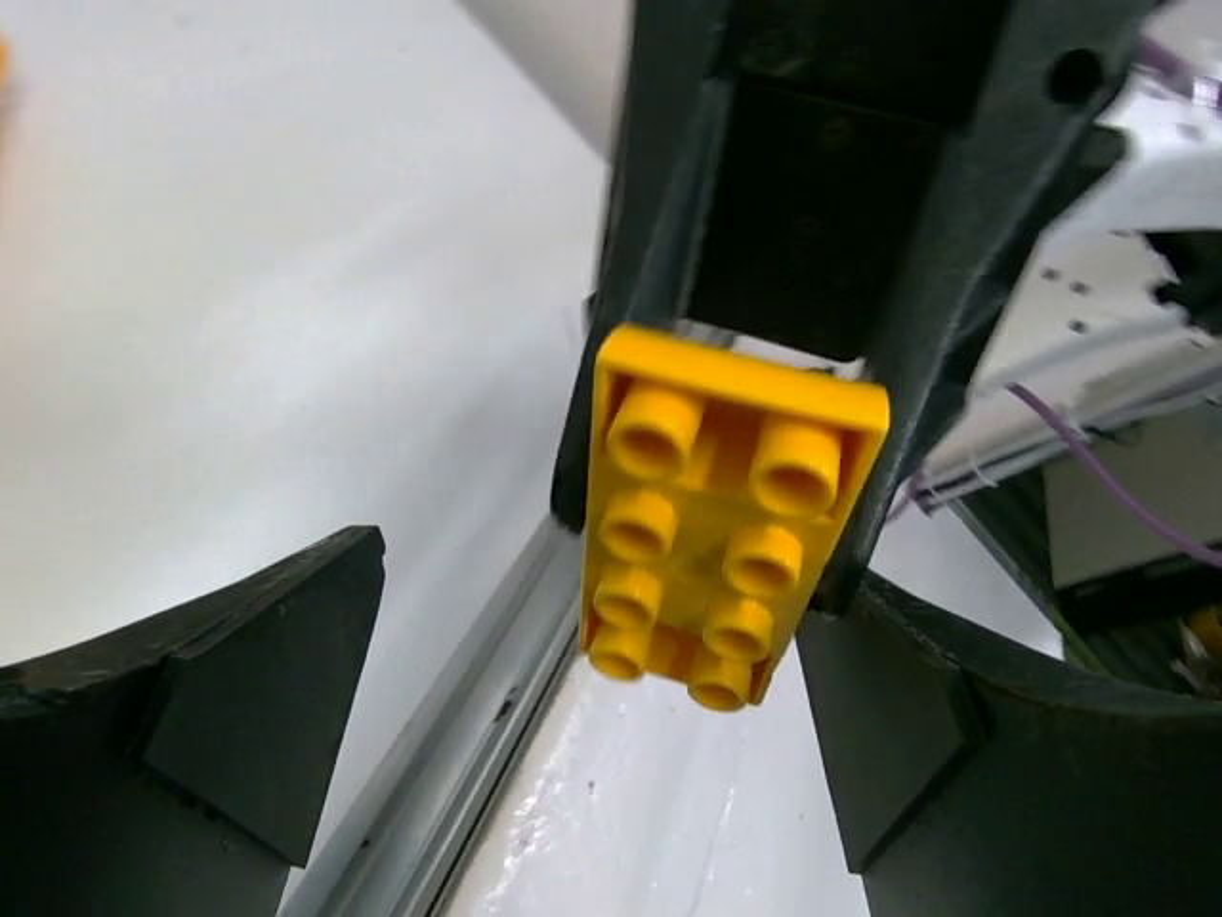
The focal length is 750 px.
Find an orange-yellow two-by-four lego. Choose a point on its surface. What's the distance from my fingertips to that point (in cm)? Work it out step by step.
Where the fingertips would meet: pixel (580, 549), depth ≈ 14.9 cm
Orange-yellow two-by-four lego: pixel (732, 459), depth ≈ 9.0 cm
Ahead = object depth − fingertip depth = 9.0 − 14.9 = -5.9 cm
Right of the fingertips ≈ 2.1 cm
Down from the fingertips ≈ -1.7 cm
Straight-line distance = √(ahead² + right² + down²) = √((-5.9)² + 2.1² + (-1.7)²) = 6.5 cm
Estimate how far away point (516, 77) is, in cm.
71.3
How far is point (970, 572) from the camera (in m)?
0.89
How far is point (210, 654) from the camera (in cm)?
8.7
